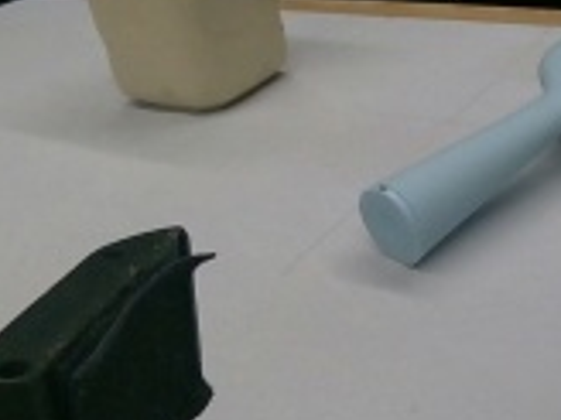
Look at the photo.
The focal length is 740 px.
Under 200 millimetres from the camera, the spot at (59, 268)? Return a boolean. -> false
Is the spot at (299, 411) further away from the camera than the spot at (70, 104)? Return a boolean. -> false
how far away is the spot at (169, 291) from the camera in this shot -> 92 millimetres
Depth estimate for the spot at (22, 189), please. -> 376 millimetres
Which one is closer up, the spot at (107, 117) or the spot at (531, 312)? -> the spot at (531, 312)
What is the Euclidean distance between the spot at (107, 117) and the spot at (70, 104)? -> 42 millimetres
